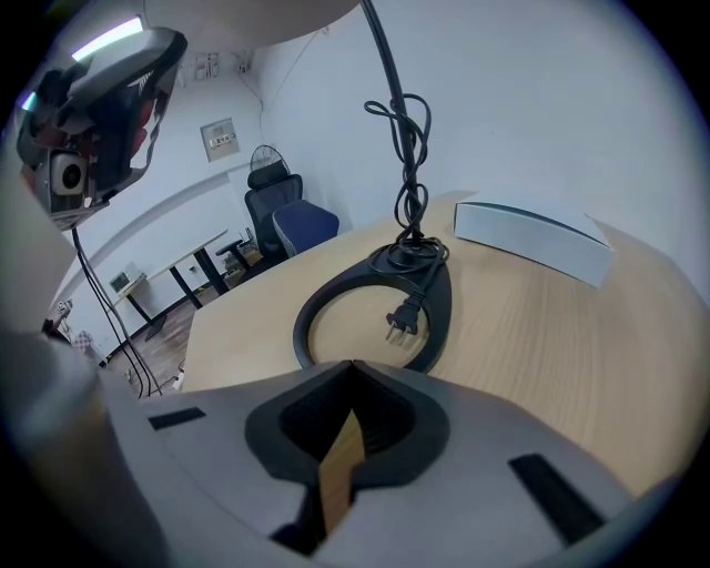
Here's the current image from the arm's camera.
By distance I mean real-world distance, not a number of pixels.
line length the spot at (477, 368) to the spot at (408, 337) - 6 cm
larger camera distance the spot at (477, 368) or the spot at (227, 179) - The spot at (227, 179)
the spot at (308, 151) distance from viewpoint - 133 cm
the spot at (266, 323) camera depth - 19 cm
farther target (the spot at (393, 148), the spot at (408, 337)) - The spot at (393, 148)
